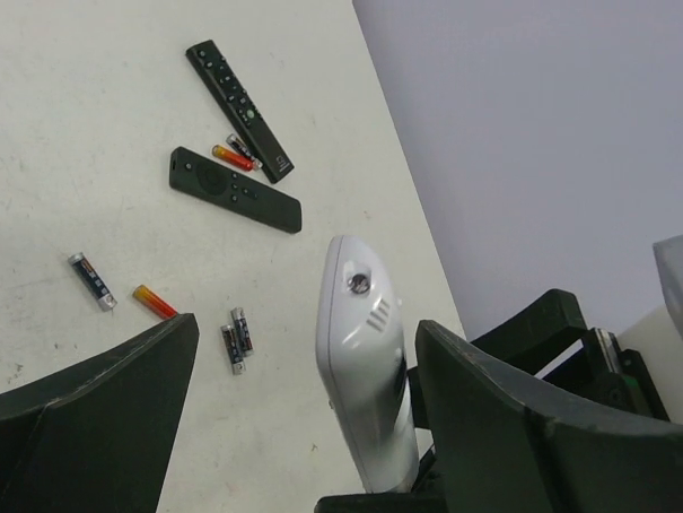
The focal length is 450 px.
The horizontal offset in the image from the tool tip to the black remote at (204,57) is 11 cm left.
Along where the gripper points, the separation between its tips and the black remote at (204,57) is 35 cm.
